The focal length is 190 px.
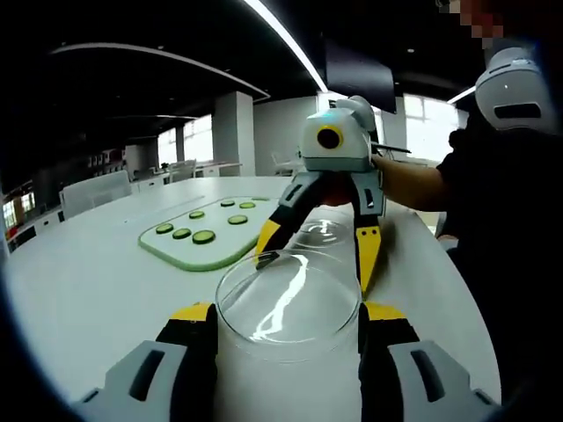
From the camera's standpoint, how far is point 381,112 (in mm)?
3692

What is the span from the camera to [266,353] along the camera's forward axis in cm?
8.2

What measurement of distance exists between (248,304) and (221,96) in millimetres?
5298

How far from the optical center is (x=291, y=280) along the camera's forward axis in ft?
0.487

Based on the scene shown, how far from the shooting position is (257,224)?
28.0 cm

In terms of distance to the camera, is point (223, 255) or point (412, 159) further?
point (412, 159)

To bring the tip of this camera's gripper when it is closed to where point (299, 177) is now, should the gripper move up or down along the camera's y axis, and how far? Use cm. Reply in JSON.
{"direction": "up", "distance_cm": 9.6}

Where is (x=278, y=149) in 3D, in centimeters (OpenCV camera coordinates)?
(-24.4, -182.5, 495.6)

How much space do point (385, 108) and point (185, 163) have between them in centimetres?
268.3

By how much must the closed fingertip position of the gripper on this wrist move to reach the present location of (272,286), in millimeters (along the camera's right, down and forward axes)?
(-10, 8, 19)

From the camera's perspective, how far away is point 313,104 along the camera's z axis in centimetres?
429.8

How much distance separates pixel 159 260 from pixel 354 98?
297 mm

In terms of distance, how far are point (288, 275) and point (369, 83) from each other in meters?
1.126

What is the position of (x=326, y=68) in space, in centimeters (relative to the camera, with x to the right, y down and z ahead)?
(18.8, -69.4, 66.5)

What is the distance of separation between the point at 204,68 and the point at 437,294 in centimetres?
379.8

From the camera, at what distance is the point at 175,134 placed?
5201 mm

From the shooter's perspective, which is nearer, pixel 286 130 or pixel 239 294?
pixel 239 294

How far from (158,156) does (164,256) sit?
744.2cm

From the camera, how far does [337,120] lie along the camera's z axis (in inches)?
6.27

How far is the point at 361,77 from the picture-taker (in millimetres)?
759

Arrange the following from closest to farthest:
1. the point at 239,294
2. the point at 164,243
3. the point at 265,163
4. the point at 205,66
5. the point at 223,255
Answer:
the point at 239,294 < the point at 223,255 < the point at 164,243 < the point at 205,66 < the point at 265,163

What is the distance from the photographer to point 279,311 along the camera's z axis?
4.65 inches

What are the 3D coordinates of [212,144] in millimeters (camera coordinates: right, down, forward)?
(-2012, -1885, 4478)

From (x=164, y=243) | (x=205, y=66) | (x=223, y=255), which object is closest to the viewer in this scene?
(x=223, y=255)

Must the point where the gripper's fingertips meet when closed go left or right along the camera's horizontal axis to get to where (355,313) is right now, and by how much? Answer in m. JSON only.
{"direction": "right", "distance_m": 0.046}

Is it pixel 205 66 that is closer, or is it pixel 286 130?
pixel 205 66

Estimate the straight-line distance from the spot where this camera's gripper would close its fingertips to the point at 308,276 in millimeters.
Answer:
34
